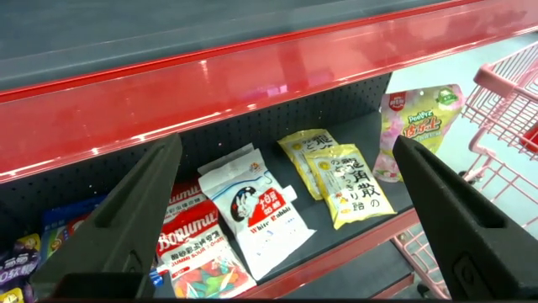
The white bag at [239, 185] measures 124 millimetres across.
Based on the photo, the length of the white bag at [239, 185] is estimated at 215 millimetres.
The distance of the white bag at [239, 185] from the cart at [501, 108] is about 541 millimetres.
